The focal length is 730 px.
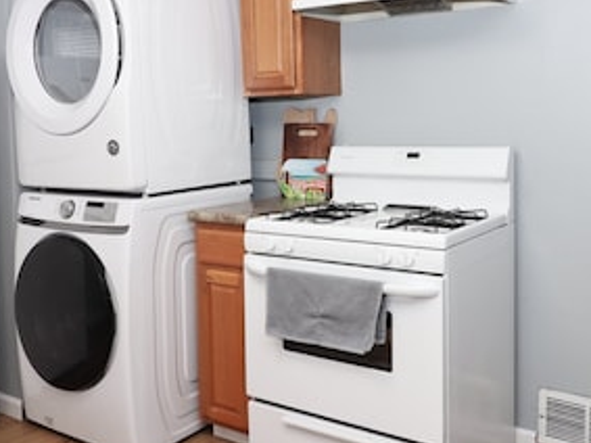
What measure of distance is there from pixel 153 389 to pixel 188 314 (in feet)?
1.05

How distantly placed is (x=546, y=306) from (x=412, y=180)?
672 millimetres

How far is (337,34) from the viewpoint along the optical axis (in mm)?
3086

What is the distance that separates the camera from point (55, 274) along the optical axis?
9.36ft

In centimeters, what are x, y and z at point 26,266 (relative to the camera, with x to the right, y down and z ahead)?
(-108, 18, 293)

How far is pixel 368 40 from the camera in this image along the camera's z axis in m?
3.04

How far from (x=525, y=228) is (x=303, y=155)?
995mm

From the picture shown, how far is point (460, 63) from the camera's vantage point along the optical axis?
280cm

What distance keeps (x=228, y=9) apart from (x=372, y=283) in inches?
56.1

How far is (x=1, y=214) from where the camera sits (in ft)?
10.5

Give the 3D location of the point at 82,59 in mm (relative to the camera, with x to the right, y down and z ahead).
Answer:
(-812, -618, 2741)

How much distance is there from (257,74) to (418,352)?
1.36 meters

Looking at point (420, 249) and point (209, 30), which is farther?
point (209, 30)

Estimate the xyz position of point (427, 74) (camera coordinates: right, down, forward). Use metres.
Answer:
(0.52, -0.59, 2.89)

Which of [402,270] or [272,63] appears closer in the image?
[402,270]

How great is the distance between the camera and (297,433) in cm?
257

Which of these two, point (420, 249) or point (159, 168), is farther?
point (159, 168)

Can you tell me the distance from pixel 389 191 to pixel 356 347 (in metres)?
0.87

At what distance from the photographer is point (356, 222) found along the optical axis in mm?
2479

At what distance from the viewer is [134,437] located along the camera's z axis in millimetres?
2756

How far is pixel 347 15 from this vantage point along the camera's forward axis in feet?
9.68
